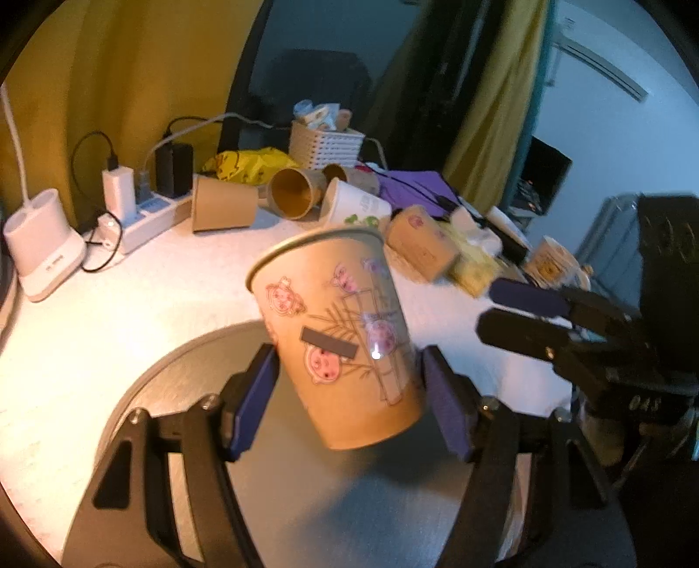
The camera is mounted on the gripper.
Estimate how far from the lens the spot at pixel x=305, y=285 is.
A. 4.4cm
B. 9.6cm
B
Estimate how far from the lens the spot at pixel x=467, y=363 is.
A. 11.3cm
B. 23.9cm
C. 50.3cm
B
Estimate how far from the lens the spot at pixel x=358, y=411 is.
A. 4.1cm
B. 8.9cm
B
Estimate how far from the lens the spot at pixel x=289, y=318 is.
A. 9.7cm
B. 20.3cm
A
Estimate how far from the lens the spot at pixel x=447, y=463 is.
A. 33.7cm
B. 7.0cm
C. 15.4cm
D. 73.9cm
C
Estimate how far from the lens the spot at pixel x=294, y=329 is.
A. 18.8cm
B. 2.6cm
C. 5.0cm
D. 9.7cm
D
